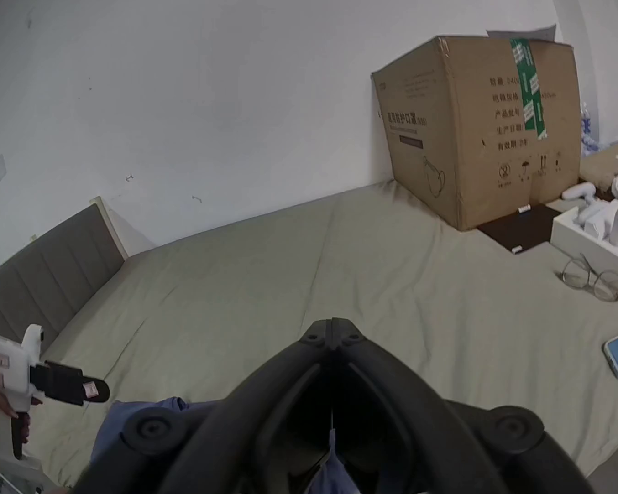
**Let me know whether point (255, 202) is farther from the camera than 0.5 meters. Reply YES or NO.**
YES

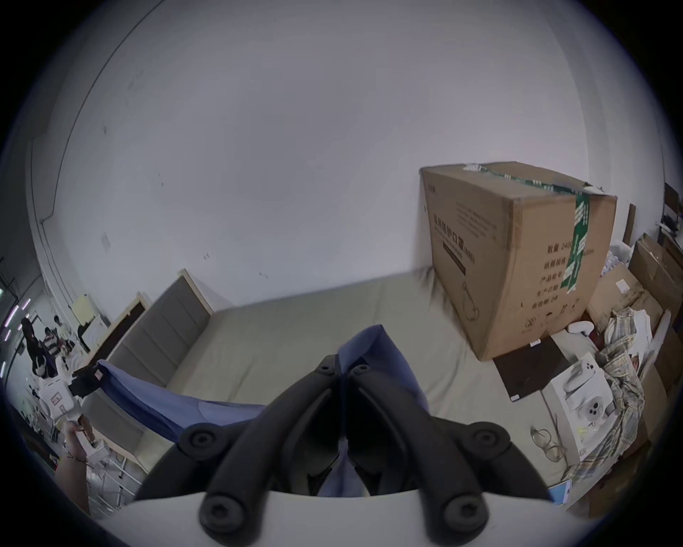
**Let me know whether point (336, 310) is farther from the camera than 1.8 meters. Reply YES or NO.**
NO

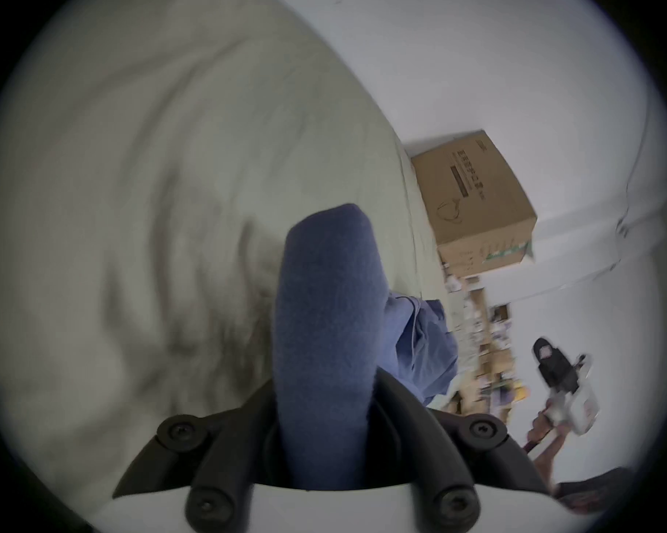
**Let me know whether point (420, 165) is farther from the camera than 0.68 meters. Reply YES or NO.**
YES

